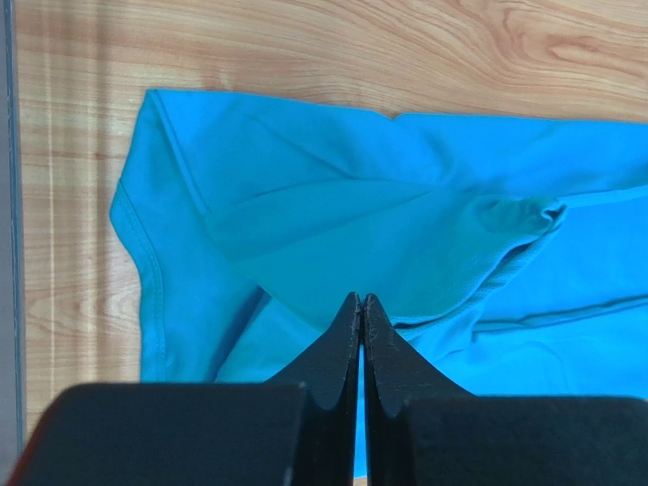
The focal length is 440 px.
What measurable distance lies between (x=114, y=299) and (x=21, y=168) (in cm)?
8.0

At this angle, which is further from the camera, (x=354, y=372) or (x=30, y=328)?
(x=30, y=328)

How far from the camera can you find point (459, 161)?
0.299 m

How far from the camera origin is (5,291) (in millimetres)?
237

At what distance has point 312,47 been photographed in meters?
0.262

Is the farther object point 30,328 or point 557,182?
point 557,182

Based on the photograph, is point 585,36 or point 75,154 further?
point 585,36

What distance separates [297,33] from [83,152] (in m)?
0.134

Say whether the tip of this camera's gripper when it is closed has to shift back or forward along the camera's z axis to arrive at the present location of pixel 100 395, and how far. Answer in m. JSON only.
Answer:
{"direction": "back", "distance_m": 0.114}

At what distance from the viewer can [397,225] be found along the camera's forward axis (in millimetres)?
285

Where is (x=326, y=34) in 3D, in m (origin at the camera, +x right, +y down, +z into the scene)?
(0.002, -0.125, 0.263)

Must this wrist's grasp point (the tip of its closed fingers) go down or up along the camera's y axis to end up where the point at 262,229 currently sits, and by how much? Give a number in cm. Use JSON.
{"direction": "up", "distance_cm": 2.8}

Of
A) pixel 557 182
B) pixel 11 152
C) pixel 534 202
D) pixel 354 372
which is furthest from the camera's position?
pixel 557 182

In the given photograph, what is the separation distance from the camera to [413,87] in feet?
0.929

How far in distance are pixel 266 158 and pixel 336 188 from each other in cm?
4.6

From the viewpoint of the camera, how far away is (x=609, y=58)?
1.062 ft

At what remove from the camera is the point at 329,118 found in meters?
0.268

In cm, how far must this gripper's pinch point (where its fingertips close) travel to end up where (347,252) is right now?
12.8

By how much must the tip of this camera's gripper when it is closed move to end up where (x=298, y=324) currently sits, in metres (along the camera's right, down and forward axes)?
(-0.029, 0.030, 0.123)

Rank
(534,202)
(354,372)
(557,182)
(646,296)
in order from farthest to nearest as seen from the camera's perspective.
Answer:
(646,296), (557,182), (534,202), (354,372)

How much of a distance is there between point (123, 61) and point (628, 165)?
0.374 meters

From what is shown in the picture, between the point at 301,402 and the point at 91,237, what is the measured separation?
0.244 meters

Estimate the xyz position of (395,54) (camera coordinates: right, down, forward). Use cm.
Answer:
(4.6, -12.0, 27.7)

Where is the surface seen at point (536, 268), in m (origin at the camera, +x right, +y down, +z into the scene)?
(0.168, 0.020, 0.330)

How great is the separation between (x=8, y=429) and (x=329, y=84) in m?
0.261

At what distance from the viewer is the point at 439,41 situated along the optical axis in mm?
283

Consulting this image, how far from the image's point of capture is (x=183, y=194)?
254 millimetres
